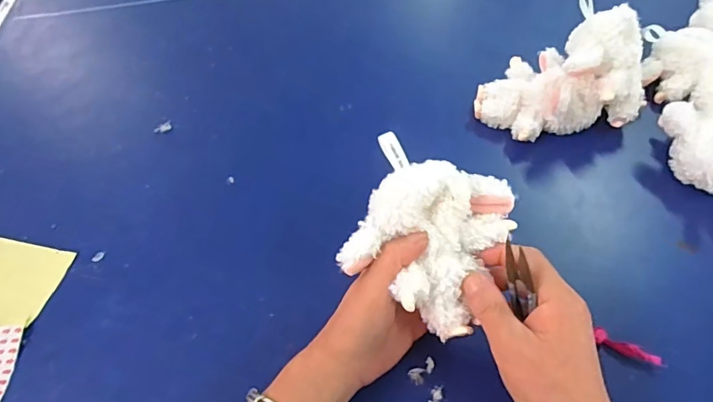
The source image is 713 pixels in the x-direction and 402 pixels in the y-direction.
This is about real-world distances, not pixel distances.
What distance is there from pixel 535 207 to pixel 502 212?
0.145 metres

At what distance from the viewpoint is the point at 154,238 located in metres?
0.502

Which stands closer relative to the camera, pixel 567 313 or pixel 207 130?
pixel 567 313

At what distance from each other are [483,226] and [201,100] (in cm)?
42.2

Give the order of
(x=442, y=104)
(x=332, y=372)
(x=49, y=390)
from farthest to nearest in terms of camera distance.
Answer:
(x=442, y=104), (x=49, y=390), (x=332, y=372)

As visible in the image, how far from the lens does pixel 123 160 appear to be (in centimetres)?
57.3

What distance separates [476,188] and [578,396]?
153 mm

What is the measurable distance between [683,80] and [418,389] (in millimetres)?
441

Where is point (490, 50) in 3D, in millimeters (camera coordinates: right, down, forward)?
(185, -208, 657)

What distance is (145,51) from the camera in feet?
2.261

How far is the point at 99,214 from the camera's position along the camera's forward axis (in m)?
0.524

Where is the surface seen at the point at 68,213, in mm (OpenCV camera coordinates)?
(-314, 13, 522)

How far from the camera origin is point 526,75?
53.2 cm

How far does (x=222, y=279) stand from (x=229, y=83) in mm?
280

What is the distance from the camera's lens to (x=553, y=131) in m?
0.526

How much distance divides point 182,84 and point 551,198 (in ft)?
1.588

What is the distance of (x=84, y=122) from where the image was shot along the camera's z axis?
24.29 inches

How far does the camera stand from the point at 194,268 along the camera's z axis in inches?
18.74

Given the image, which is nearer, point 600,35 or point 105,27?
point 600,35

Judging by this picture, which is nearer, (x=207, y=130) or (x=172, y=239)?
(x=172, y=239)

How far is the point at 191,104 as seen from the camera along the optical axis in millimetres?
616

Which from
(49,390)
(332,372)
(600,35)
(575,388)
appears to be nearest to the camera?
(575,388)

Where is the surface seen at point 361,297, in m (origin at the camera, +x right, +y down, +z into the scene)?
(0.004, 0.068, 0.339)
